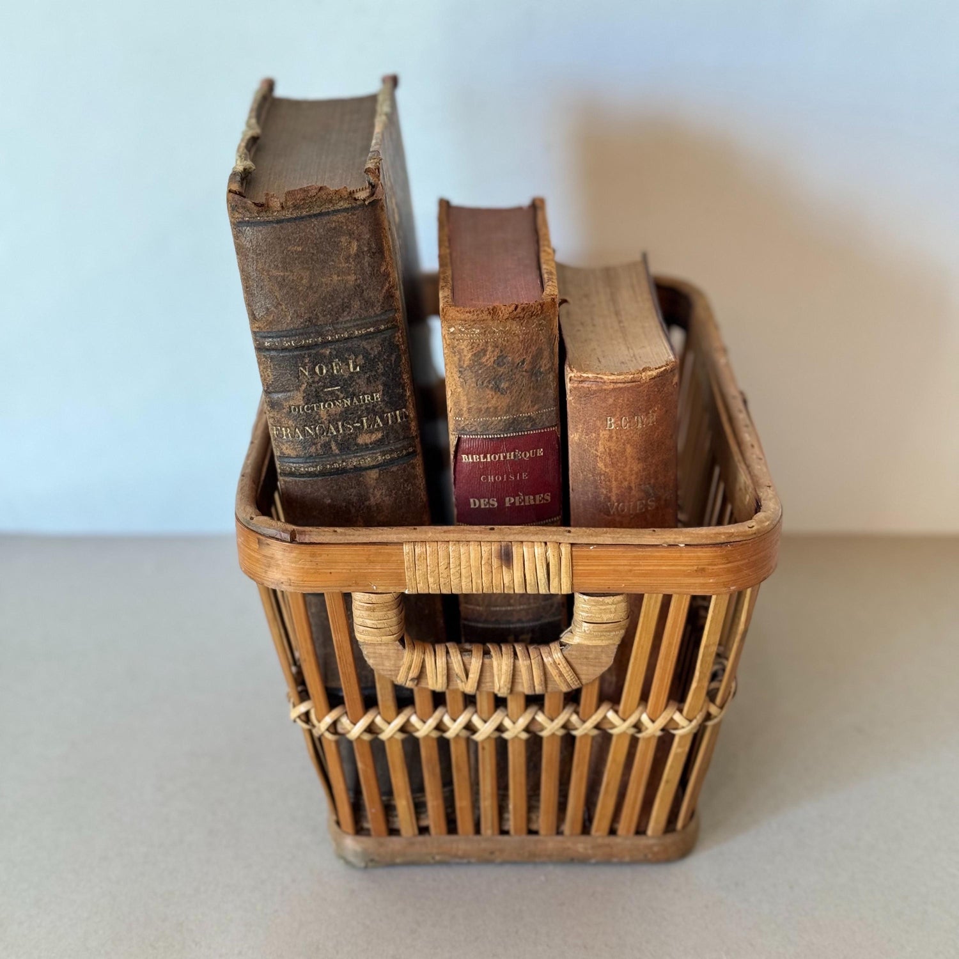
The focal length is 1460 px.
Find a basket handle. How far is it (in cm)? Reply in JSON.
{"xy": [490, 656], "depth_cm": 59.6}
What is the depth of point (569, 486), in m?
0.604
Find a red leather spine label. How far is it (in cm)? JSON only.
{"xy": [507, 479], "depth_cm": 59.6}
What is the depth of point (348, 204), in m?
0.544
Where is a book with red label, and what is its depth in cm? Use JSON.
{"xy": [500, 391], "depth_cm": 57.9}
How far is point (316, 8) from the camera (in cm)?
72.3
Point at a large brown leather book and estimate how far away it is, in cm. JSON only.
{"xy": [333, 316], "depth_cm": 56.2}
